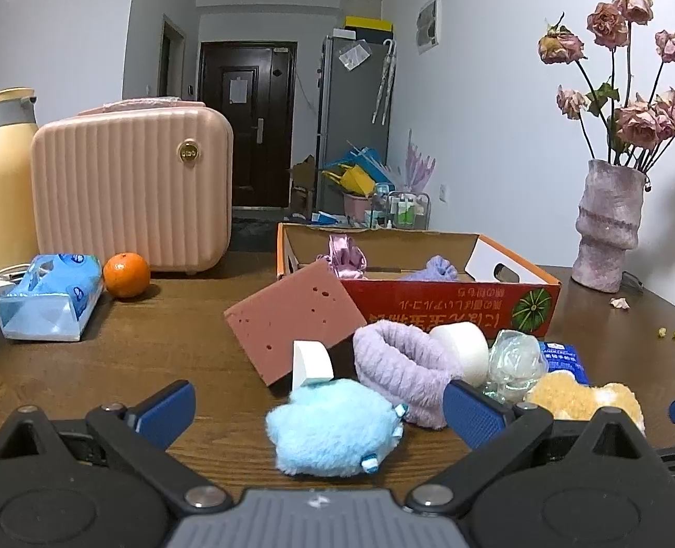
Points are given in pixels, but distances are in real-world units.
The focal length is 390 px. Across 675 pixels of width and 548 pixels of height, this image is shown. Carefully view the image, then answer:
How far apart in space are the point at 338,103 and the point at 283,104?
74.04 inches

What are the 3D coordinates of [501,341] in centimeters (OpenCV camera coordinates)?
(14.1, 5.6, 30.8)

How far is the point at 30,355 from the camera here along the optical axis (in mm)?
301

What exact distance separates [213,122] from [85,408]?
375 mm

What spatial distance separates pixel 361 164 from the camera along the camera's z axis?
273.3 centimetres

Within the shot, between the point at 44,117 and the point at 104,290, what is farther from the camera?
the point at 44,117

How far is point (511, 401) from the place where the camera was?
0.290 meters

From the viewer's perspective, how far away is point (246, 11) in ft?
12.860

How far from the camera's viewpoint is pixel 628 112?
16.12 inches

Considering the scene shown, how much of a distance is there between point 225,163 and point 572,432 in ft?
1.652

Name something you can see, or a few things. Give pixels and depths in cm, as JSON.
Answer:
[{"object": "blue plush toy", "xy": [334, 427], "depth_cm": 22.8}, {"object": "brown counter", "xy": [177, 355], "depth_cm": 34.5}]

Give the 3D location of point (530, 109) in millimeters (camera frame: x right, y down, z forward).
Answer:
(688, -586, 1171)

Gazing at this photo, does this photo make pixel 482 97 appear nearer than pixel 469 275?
No

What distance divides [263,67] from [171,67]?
48.06 inches

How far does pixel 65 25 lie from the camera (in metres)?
1.886

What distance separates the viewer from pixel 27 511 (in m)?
0.039

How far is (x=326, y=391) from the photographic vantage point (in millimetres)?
265

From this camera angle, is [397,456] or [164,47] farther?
[164,47]
